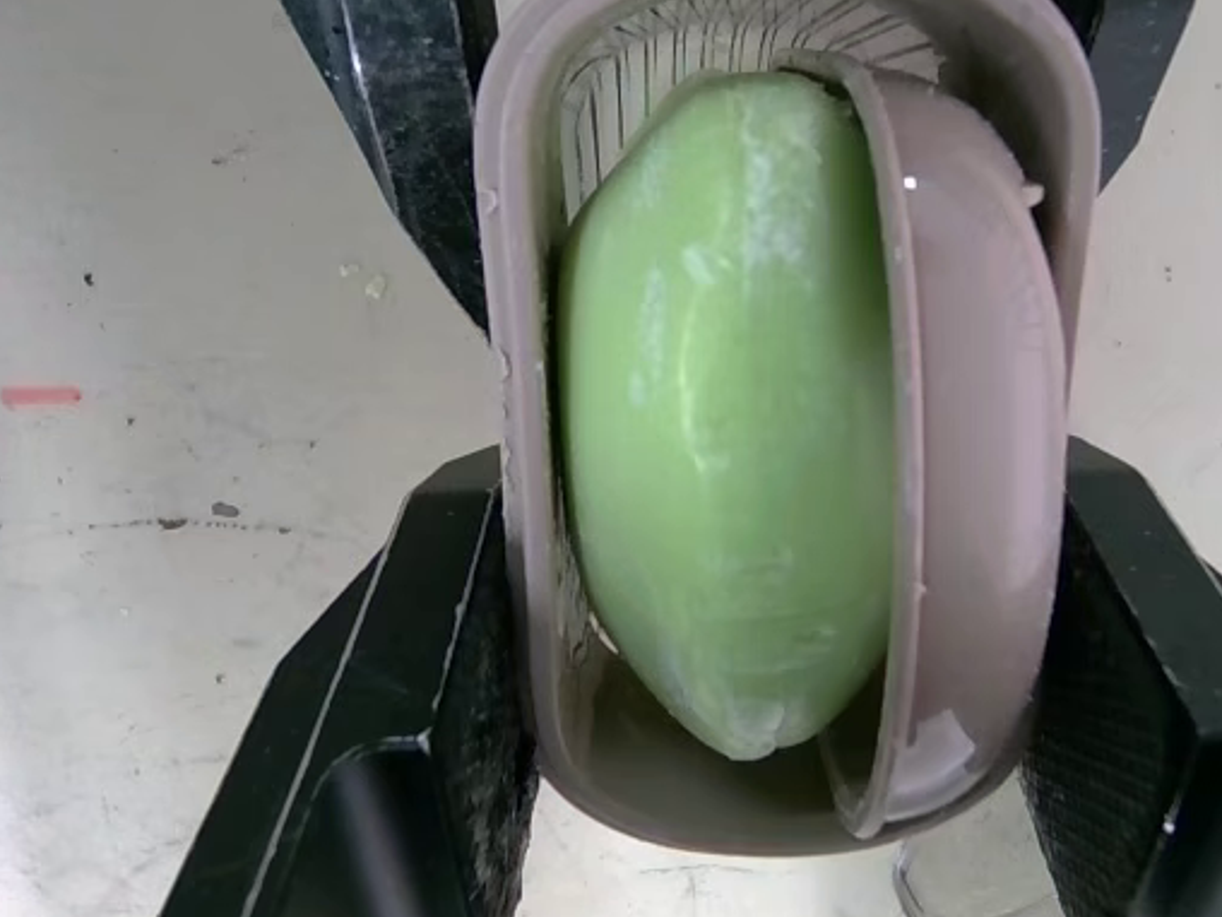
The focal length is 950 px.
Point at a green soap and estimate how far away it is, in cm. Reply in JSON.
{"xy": [722, 338], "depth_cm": 5.7}
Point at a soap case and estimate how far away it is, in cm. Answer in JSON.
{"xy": [953, 56], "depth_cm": 7.0}
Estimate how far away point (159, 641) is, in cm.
15.3
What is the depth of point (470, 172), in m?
0.063
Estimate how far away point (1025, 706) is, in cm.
6.6
